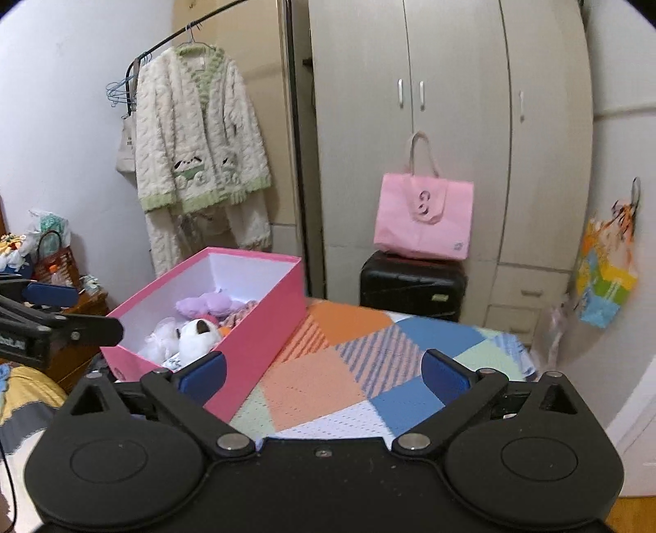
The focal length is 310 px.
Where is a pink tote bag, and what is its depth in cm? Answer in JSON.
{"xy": [424, 217], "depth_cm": 93.4}
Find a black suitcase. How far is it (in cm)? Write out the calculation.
Position in the image: (412, 285)
Endpoints: (360, 276), (465, 293)
Size in pixels = sqrt((465 - 360)^2 + (293 - 276)^2) = 106 px
Actual size ≈ 35.2 cm
Depth = focal length * actual size / size in pixels = 310 * 35.2 / 106 = 102.9 cm
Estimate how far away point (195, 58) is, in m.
0.831
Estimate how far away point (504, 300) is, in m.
1.080
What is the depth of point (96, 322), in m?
0.147
